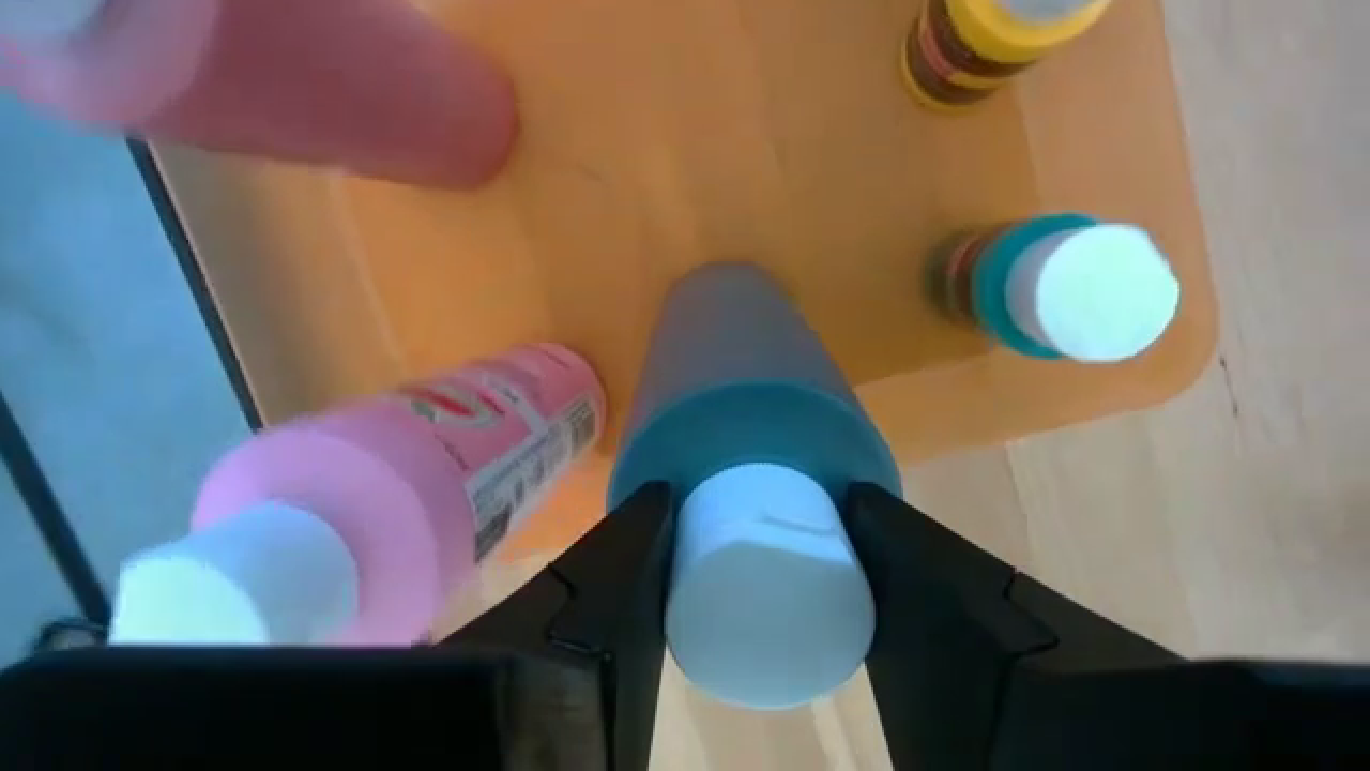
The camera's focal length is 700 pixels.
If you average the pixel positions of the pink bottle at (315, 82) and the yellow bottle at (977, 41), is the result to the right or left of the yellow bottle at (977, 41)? left
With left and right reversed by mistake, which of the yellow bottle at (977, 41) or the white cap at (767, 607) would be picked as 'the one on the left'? the yellow bottle
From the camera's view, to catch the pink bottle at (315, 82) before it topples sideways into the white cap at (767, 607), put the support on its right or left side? right
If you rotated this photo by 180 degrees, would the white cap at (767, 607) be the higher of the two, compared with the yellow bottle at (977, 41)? yes
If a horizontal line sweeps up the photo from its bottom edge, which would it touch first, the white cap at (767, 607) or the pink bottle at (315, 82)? the white cap
